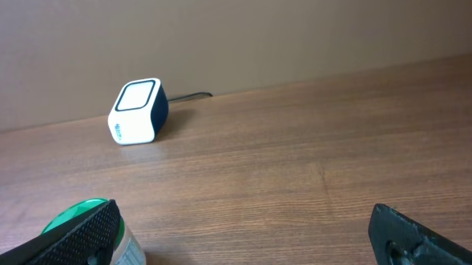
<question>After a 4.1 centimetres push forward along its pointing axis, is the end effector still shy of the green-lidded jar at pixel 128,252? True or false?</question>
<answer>True</answer>
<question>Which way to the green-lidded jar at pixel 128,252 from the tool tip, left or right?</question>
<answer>Left</answer>
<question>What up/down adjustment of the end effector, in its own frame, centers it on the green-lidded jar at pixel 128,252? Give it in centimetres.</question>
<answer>Down: 12.8 centimetres</answer>
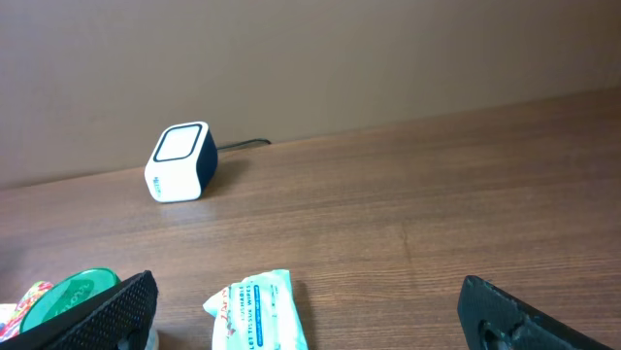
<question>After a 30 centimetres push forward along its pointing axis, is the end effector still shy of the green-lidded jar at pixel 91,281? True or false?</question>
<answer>False</answer>
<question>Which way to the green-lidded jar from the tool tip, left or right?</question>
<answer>Left</answer>
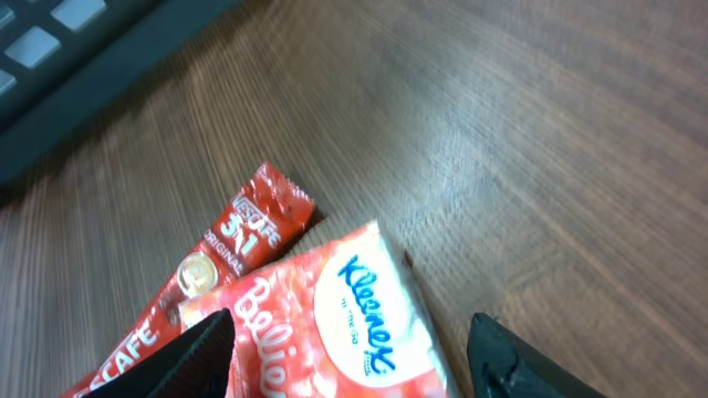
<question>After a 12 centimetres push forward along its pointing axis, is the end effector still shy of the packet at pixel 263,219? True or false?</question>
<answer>False</answer>
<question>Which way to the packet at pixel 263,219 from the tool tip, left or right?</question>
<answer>Left</answer>
